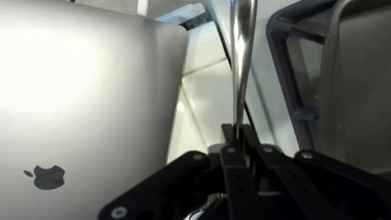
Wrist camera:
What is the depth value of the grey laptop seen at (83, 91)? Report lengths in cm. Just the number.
23.6
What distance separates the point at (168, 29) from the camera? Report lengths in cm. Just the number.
23.6
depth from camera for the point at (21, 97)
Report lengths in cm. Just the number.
22.8
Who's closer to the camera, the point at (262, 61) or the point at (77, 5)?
point at (77, 5)
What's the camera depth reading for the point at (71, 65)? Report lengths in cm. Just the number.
22.8
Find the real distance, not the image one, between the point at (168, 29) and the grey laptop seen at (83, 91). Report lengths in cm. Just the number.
10.4
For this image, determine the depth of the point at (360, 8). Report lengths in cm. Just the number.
22.5
